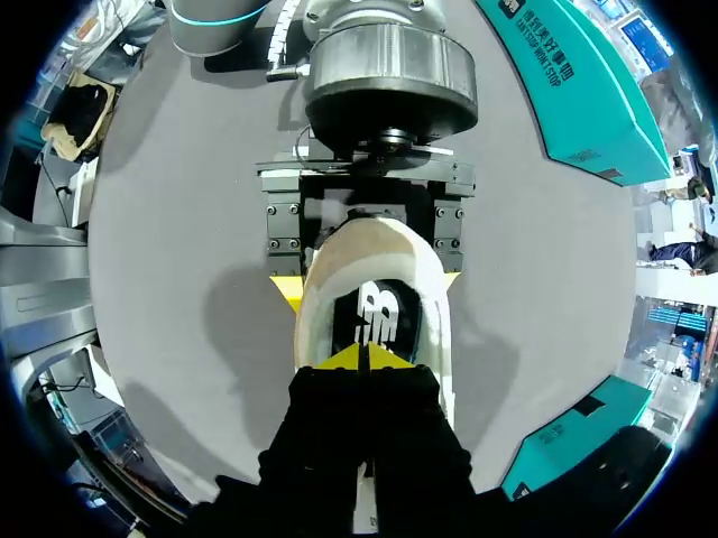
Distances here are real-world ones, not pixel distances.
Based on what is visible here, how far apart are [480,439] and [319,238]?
30.7 centimetres

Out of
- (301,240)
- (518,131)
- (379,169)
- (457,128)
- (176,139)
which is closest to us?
(457,128)

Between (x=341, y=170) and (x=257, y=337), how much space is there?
6.01 inches

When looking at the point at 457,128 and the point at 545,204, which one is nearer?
the point at 457,128

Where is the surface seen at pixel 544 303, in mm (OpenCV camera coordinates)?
(206, 51, 211)

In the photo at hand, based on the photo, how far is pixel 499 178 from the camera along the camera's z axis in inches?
7.98

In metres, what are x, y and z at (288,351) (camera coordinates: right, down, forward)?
(-0.064, 0.080, 0.186)

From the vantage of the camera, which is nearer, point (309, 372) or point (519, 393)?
point (309, 372)

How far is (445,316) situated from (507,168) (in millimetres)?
195

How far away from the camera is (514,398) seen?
211 millimetres

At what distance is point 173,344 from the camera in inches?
6.81

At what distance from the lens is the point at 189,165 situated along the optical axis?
17.3 centimetres

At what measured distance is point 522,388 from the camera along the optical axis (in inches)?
8.33

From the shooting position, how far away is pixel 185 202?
174mm

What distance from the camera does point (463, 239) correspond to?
0.200 m

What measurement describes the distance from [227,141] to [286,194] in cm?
11.9

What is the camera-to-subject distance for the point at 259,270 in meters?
0.183

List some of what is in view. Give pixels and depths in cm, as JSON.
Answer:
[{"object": "insole", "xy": [375, 316], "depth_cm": 15.1}]
